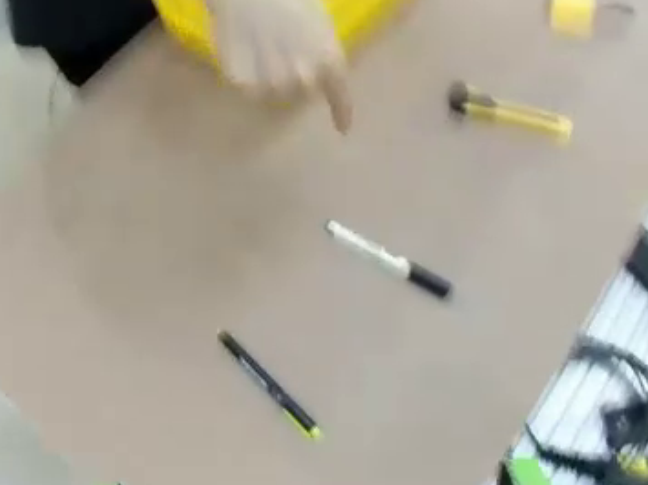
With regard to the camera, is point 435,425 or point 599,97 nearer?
point 435,425

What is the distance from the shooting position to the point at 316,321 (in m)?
0.62

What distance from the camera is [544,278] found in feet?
2.12

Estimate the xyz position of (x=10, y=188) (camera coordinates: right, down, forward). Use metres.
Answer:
(-0.339, -0.062, 0.661)

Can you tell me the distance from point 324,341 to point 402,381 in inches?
3.25

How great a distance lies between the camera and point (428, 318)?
62.6 centimetres

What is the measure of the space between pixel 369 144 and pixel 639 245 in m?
0.40

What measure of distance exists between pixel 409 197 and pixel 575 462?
1.197 feet

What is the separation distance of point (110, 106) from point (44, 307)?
9.41 inches

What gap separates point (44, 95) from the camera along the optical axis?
5.852 ft

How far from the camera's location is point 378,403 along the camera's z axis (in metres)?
0.59

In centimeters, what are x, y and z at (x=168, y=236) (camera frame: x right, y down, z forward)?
(-15.4, -0.7, 64.7)

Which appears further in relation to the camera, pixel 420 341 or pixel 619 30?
pixel 619 30

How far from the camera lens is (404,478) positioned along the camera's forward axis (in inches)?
22.35

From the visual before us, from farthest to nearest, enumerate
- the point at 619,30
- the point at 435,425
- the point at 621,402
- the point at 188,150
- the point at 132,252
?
the point at 619,30
the point at 621,402
the point at 188,150
the point at 132,252
the point at 435,425

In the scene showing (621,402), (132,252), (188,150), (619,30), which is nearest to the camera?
(132,252)

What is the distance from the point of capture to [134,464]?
562 millimetres

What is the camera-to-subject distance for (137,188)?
0.67 m

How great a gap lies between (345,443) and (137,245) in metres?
0.28

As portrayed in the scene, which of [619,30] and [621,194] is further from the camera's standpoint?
[619,30]

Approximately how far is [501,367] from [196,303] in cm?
29.8

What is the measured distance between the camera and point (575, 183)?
2.273 feet

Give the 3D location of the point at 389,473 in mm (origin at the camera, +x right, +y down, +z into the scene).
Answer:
(61, 207, 569)
